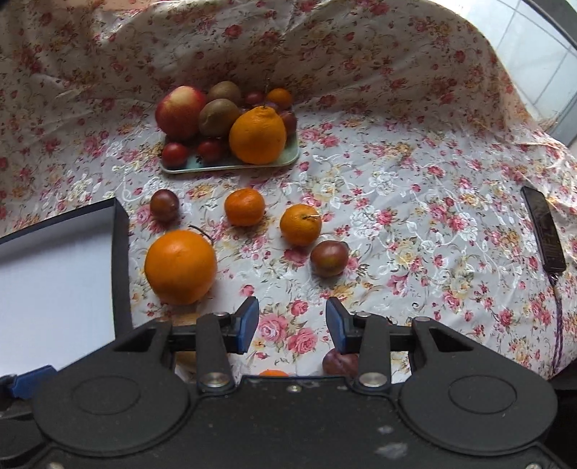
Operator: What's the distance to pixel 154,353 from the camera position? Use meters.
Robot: Roughly 0.063 meters.
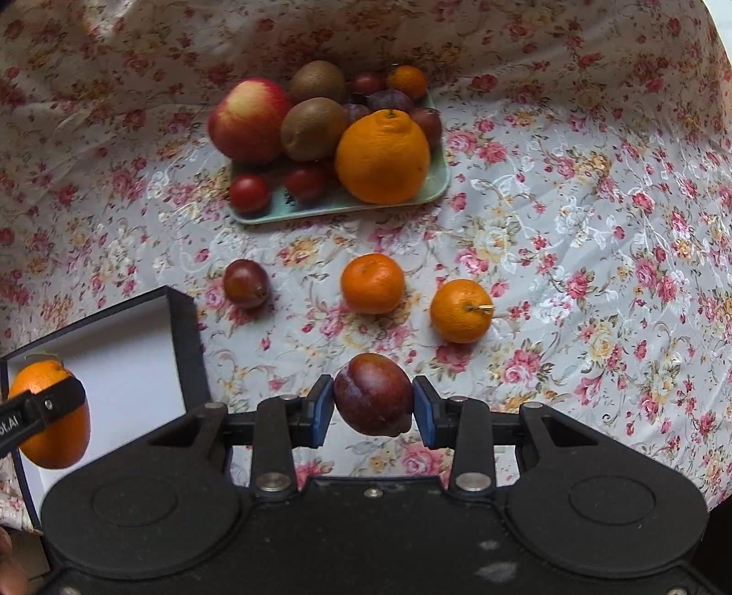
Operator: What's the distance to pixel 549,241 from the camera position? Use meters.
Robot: Roughly 0.242 meters.
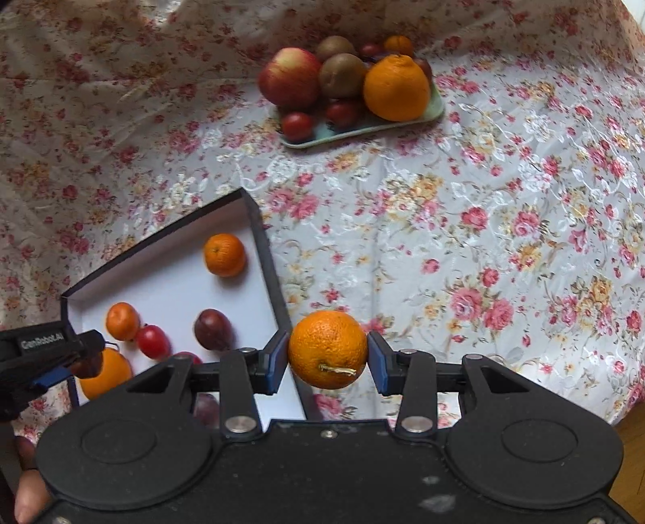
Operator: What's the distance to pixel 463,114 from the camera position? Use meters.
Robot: Roughly 0.270 meters.
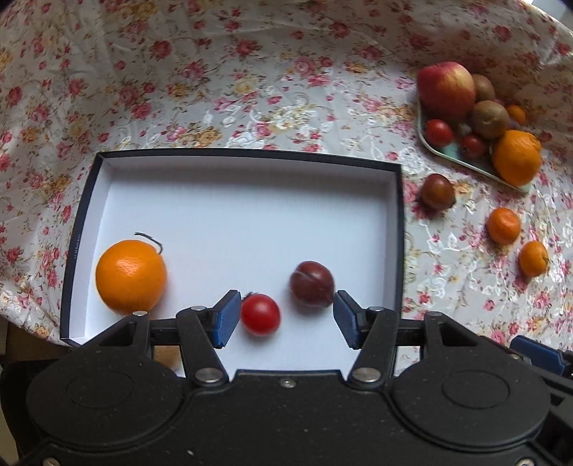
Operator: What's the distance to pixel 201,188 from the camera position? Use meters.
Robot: Roughly 0.257 meters.
